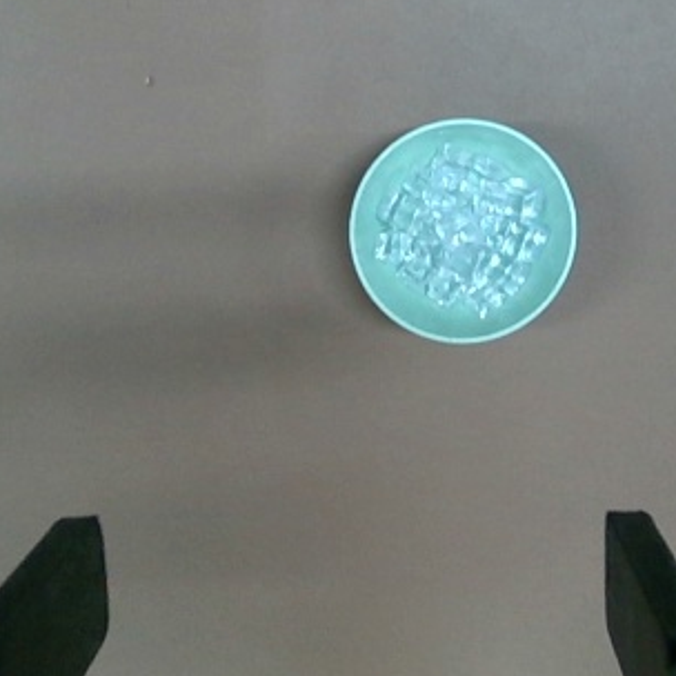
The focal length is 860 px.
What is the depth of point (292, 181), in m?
0.564
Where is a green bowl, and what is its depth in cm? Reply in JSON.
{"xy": [519, 156], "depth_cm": 53.6}
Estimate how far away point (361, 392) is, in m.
0.585
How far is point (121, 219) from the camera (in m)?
0.567
